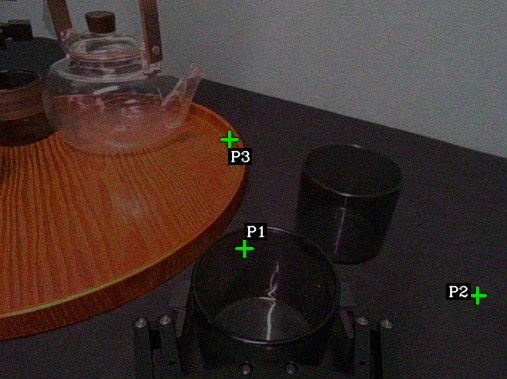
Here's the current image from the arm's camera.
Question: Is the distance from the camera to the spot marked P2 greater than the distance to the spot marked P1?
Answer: yes

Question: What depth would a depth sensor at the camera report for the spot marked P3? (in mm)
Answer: 370 millimetres

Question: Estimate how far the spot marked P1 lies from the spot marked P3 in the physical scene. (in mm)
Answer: 205 millimetres

